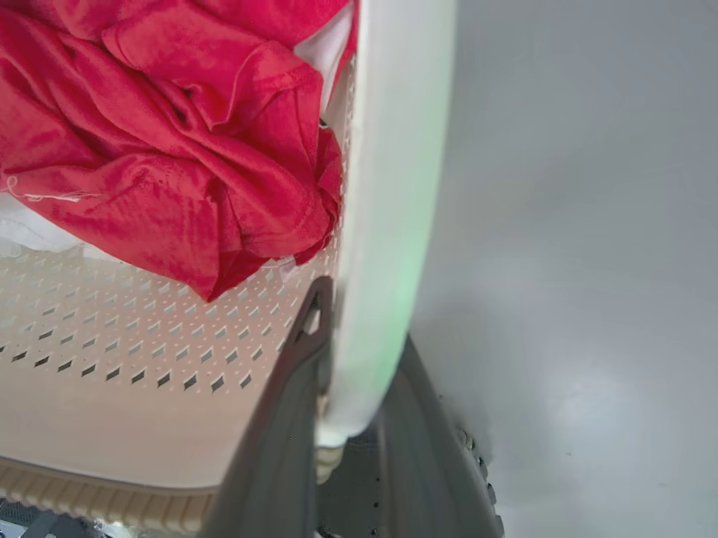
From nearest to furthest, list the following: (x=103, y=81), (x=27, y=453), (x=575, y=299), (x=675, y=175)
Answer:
(x=27, y=453) → (x=103, y=81) → (x=675, y=175) → (x=575, y=299)

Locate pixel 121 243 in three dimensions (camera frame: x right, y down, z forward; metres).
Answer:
(-0.118, -0.013, 0.177)

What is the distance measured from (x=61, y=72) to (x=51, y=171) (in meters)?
0.04

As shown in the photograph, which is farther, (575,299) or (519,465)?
(519,465)

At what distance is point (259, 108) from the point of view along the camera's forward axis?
169 millimetres

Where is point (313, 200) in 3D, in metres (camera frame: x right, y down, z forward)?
(-0.024, -0.035, 0.185)

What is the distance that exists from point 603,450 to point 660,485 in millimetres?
92

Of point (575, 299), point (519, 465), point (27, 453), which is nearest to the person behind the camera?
point (27, 453)

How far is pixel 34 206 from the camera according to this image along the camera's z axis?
0.533ft

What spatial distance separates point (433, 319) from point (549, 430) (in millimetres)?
185

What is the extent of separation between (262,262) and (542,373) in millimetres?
297

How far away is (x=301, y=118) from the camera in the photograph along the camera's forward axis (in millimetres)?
175

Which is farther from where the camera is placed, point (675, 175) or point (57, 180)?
point (675, 175)

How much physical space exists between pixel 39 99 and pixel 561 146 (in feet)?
1.02

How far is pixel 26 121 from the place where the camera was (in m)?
0.15

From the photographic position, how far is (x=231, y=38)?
0.15 meters

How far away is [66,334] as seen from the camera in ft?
0.58

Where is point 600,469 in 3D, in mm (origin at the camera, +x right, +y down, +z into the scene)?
(269, 224, 416)

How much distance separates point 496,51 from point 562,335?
24.5cm

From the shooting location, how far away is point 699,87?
0.795ft

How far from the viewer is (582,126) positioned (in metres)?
0.26

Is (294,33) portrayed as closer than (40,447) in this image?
No

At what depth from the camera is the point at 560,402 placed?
1.238ft
